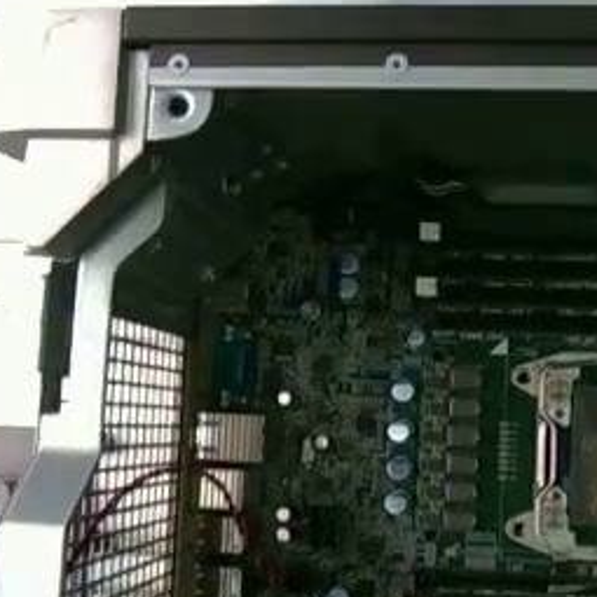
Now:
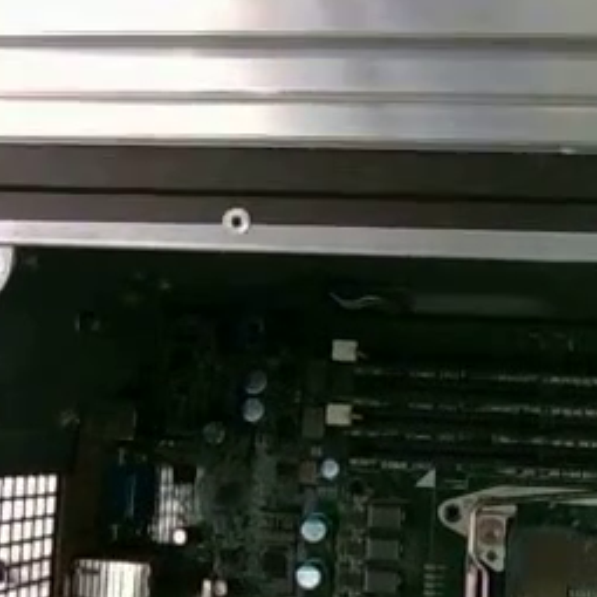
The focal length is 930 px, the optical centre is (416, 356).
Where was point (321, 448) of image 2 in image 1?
[407, 321]
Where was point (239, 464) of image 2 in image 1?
[333, 338]
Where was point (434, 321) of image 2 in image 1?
[505, 209]
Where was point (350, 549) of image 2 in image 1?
[433, 409]
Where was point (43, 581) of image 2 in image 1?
[175, 427]
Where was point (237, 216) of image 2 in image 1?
[397, 60]
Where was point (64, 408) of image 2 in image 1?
[206, 264]
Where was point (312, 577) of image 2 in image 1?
[402, 432]
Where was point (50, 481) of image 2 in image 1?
[179, 341]
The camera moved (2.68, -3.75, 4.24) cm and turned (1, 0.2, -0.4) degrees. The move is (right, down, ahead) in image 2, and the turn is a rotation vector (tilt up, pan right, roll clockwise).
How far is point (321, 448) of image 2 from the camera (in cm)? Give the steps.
Match in image 1: (407, 321)
Lens distortion: small
With the camera's turn undone = (407, 321) rotated by (-1, -0.2, 0.4) degrees = (404, 337)
Parallax in y = 337 - 448 = -111 px
Pixels from centre = 337 - 356 = -19 px
Depth = (focal length * move down - pixels from centre * move ahead) / parallax = (930 * (-3.75) - (-19) * 4.24) / (-111) = (-3487.5 - (-80.56)) / (-111) = -3406.94 / (-111) = 30.7 cm
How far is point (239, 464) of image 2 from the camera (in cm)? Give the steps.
Match in image 1: (333, 338)
Lens distortion: small
With the camera's turn undone = (333, 338) rotated by (-1, -0.2, 0.4) degrees = (330, 354)
Parallax in y = 354 - 464 = -110 px
Pixels from centre = 354 - 356 = -2 px
Depth = (focal length * move down - pixels from centre * move ahead) / parallax = (930 * (-3.75) - (-2) * 4.24) / (-110) = (-3487.5 - (-8.48)) / (-110) = -3479.02 / (-110) = 31.6 cm
